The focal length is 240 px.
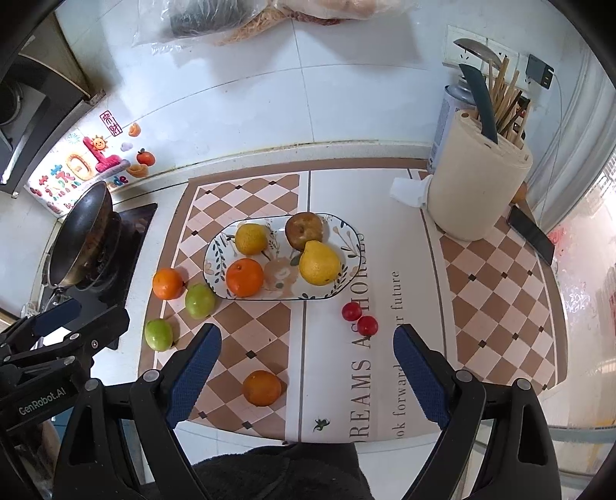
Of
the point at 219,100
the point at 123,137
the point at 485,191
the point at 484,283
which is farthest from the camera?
the point at 123,137

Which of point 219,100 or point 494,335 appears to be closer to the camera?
point 494,335

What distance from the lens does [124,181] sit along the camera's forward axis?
0.55m

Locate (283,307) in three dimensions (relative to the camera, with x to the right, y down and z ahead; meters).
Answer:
(-0.038, 0.075, 0.382)

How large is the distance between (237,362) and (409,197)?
0.44 metres

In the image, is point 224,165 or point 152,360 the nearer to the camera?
point 152,360

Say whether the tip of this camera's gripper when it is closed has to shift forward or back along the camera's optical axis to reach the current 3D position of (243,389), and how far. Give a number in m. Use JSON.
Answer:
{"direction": "forward", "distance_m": 0.161}

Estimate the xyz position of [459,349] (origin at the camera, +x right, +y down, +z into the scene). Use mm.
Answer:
(245, 141, 304)

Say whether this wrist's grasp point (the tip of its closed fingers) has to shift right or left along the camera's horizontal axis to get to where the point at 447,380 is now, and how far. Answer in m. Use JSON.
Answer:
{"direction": "right", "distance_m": 0.050}

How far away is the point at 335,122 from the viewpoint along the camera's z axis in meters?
0.44

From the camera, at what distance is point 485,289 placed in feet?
1.10

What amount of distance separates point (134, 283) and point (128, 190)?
0.35 meters

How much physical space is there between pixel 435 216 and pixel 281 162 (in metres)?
0.36

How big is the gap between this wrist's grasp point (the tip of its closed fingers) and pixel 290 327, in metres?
0.25

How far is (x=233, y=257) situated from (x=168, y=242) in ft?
0.63

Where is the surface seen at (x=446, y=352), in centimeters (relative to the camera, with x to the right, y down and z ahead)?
(22.1, 14.3, 30.7)

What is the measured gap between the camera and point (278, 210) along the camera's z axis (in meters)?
0.47

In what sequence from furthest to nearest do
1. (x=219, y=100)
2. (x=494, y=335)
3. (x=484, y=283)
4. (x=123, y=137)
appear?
(x=123, y=137) > (x=219, y=100) > (x=484, y=283) > (x=494, y=335)

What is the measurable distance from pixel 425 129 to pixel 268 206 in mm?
393

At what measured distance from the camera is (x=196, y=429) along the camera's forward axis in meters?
0.94

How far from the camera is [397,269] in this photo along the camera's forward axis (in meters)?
0.38

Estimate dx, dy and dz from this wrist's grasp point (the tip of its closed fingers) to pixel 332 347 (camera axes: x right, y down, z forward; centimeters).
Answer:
(3.9, 9.4, 21.3)

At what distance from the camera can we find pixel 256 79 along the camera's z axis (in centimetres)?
34.2

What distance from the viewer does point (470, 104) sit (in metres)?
0.26

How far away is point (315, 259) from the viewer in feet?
1.11

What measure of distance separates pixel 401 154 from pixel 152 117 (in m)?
0.59

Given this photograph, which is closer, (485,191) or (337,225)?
(485,191)
